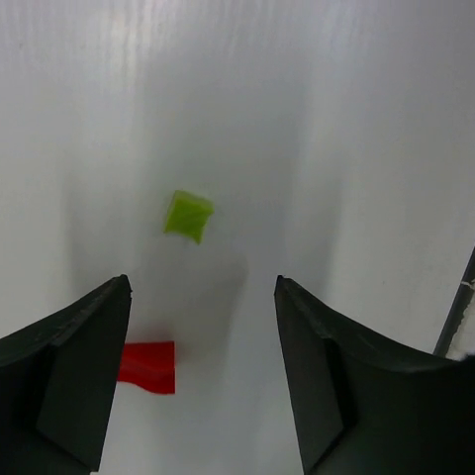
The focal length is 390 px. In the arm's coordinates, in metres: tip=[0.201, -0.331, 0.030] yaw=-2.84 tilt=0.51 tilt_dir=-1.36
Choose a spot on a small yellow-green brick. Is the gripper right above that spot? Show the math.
Small yellow-green brick: pixel (188, 215)
Going straight down, the gripper lands at: (200, 261)
Gap right in the picture ≈ -0.004 m
Gap up in the picture ≈ 0.024 m
Picture right, in the arm's axes = (cos(yaw), sin(yaw)) = (cos(-2.84), sin(-2.84)) = (-0.955, -0.297)
Picture up, in the arm's axes = (-sin(yaw), cos(yaw)) = (0.297, -0.955)
Move = gap right × picture right + gap up × picture up = -0.004 × (-0.955, -0.297) + 0.024 × (0.297, -0.955) = (0.011, -0.022) m
New position = tip + move = (0.201, -0.331) + (0.011, -0.022) = (0.212, -0.353) m
Length of the move = √(0.011² + (-0.022)²) = 0.025 m
Lined up (within 0.02 m)? 0.025 ≥ 0.02, so no
